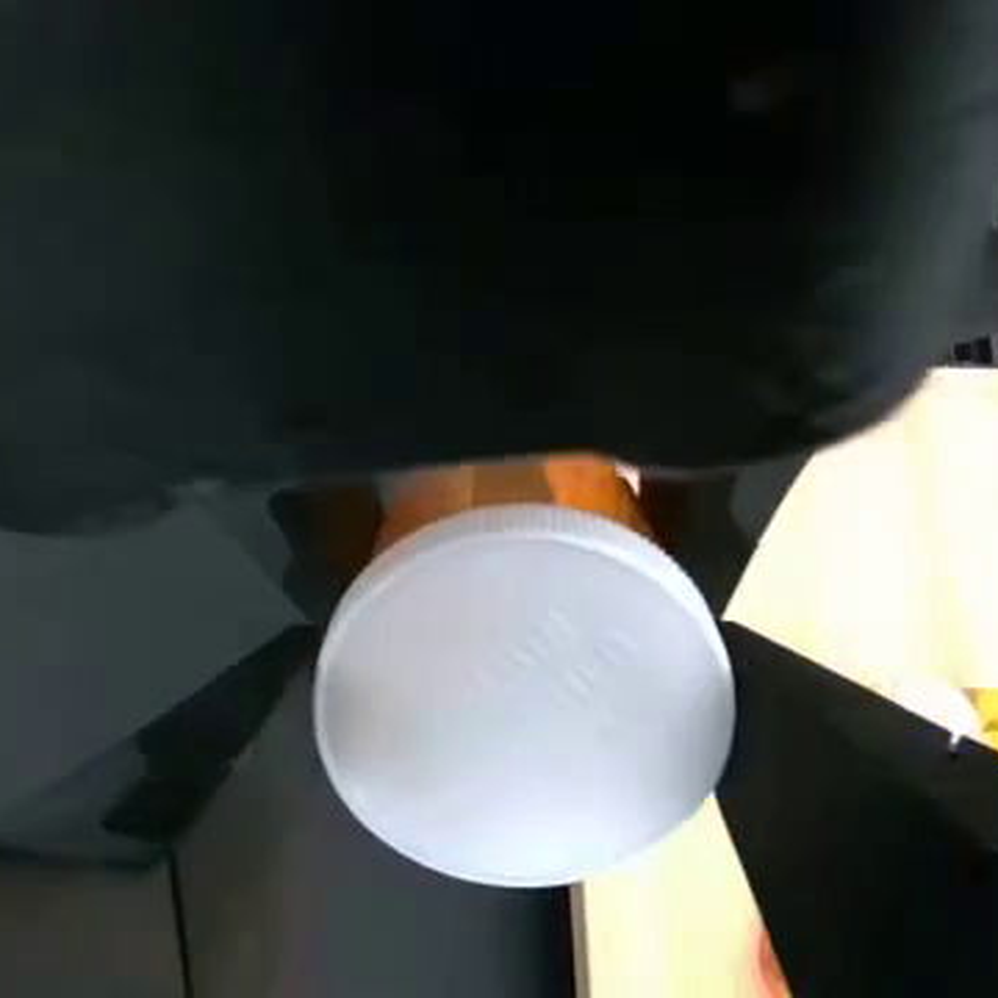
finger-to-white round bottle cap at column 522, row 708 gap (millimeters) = 16
